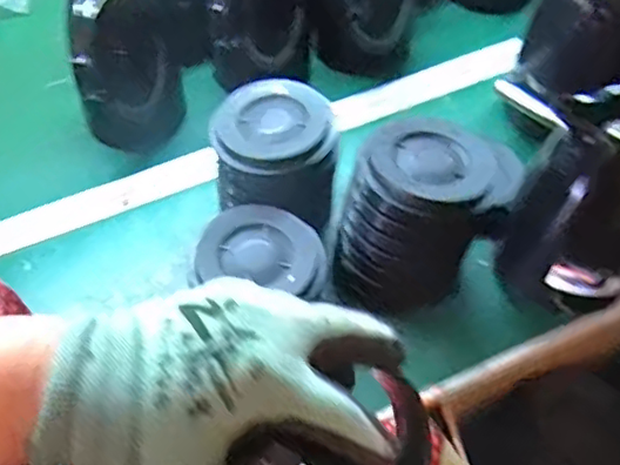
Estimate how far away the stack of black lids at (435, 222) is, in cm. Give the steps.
Edges: (459, 124), (373, 312)
Actual size ≈ 19.5 cm
Size in the image = sqrt((459 - 373)^2 + (312 - 124)^2) = 207 px
Focal length ≈ 670 px
Depth = focal length * actual size / size in the image = 670 * 19.5 / 207 = 63.1 cm
